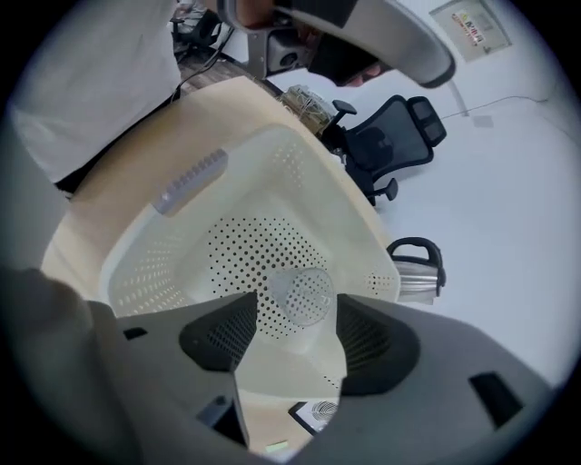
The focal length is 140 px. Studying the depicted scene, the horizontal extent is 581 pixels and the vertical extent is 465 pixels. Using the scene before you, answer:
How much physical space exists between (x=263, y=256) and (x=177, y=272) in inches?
5.81

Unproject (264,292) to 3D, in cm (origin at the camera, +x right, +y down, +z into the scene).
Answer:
(-4.9, 11.1, 22.9)

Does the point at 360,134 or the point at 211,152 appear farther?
the point at 360,134

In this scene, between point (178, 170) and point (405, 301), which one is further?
point (405, 301)

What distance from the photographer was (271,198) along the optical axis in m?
0.268

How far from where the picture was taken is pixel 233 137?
25.6 cm

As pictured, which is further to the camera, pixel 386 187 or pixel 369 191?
pixel 369 191

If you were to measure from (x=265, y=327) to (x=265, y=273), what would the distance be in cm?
10.2

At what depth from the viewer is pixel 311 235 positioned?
29.0 cm

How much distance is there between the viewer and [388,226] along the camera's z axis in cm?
74.6

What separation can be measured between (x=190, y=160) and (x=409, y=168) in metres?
1.217

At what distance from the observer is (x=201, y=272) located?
7.47 inches

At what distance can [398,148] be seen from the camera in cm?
71.7

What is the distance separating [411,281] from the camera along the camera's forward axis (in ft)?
1.010

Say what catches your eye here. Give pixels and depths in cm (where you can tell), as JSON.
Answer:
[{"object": "basket floor", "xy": [244, 245], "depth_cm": 23.0}, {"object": "cup", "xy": [301, 295]}]

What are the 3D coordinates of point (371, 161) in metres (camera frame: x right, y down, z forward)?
(0.567, -0.491, 0.831)

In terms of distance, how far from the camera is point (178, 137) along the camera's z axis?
0.660ft

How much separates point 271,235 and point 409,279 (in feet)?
1.348
